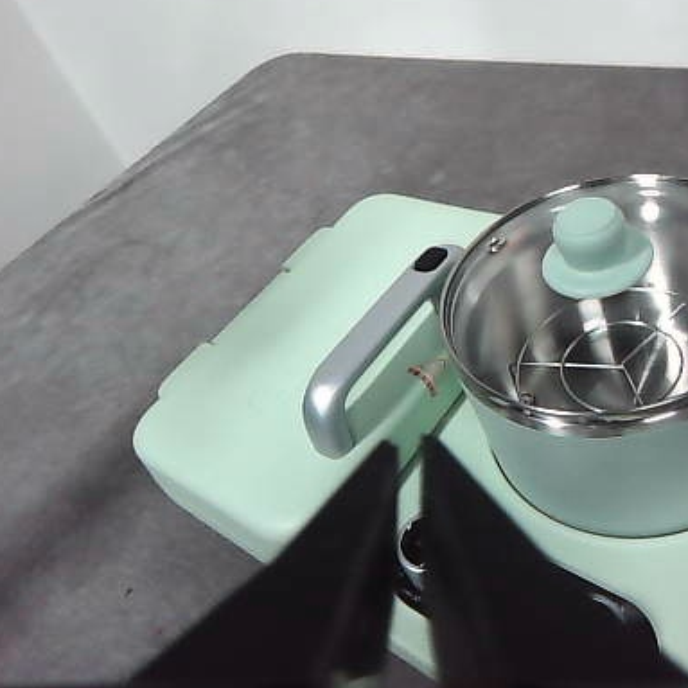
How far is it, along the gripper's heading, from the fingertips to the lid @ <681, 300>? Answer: 274 mm
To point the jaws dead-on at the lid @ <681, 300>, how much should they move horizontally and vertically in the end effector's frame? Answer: 140 mm to the right, 91 mm down
